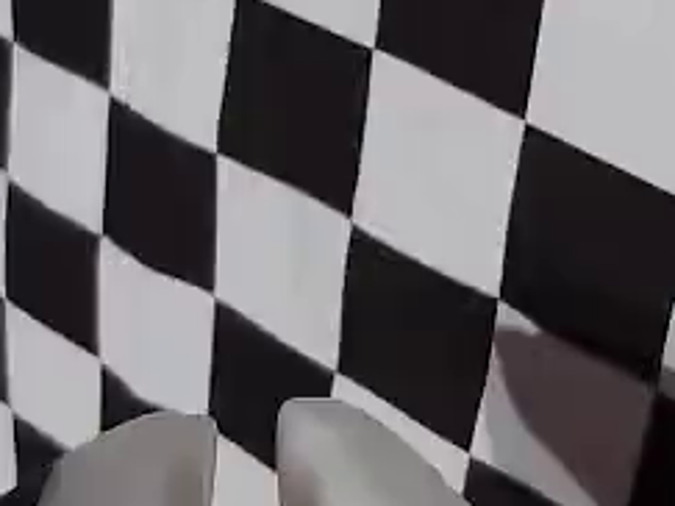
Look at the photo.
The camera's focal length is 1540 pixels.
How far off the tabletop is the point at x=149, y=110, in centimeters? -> 0.0 centimeters.
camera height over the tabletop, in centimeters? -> 11.6 centimeters.
